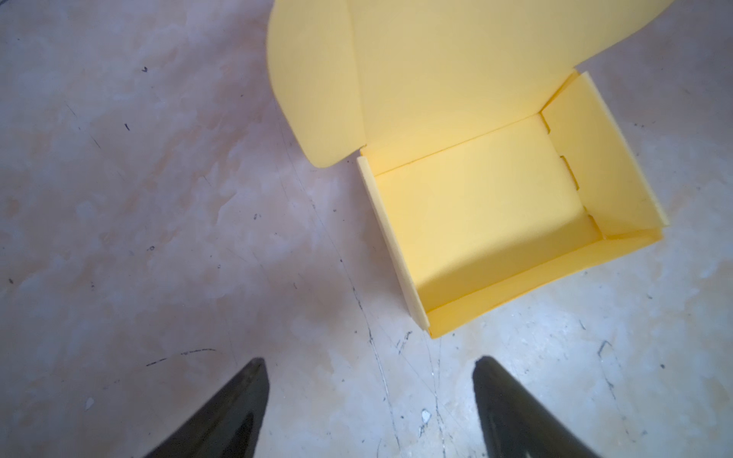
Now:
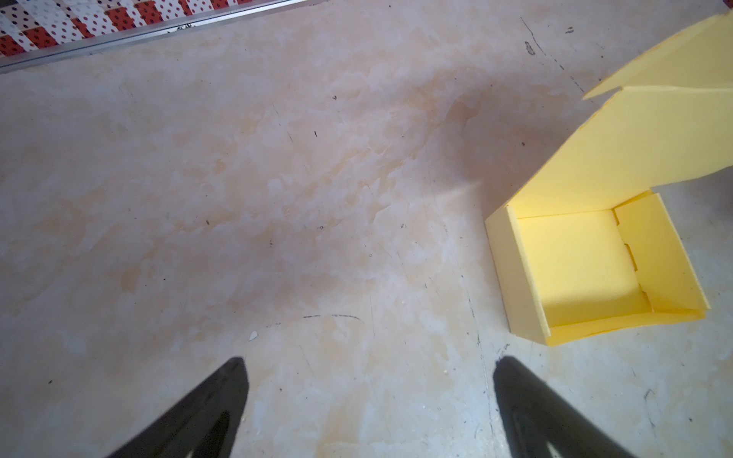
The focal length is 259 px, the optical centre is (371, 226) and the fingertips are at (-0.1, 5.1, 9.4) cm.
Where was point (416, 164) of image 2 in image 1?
[264, 128]
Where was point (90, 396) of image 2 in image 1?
out of view
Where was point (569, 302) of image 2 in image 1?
[484, 256]
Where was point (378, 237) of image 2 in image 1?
[226, 240]
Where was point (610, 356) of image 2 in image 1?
[549, 312]
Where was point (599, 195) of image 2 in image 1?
[513, 97]
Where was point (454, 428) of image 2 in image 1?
[350, 452]
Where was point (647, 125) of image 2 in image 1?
out of view
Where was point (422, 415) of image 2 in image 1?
[308, 446]
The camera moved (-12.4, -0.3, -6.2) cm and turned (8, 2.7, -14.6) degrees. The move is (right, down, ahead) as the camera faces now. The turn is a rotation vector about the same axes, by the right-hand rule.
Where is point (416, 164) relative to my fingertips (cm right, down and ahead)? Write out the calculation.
Same point in image 1: (264, 128)
Lens distortion: small
Without the rotation = (264, 128) rotated by (-8, -2.7, 14.6) degrees = (278, 142)
Parallax in x = 278 - 416 = -138 px
Pixels from centre = 278 - 371 = -93 px
Depth = (focal length * move right - pixels from centre * move ahead) / parallax = (259 * (-12.4) - (-93) * (-6.2)) / (-138) = (-3211.6 - 576.6) / (-138) = -3788.2 / (-138) = 27.5 cm
Right of the camera ~ 4.8 cm
Down from the camera ~ -6.1 cm
Offset = (right, down, depth) - fingertips = (4.8, -6.1, 27.5) - (-0.1, 5.1, 9.4) = (4.9, -11.2, 18.1) cm
Would closing now pinch that exact spot? no
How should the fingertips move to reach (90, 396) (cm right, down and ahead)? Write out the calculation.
Same point in image 1: out of view, so can't triangulate
Depth by eye ~ 19.0 cm
Right of the camera ~ -20.8 cm
Down from the camera ~ 11.7 cm
Offset = (right, down, depth) - fingertips = (-20.8, 11.7, 19.0) - (-0.1, 5.1, 9.4) = (-20.7, 6.6, 9.6) cm
Would closing now pinch that exact spot? no
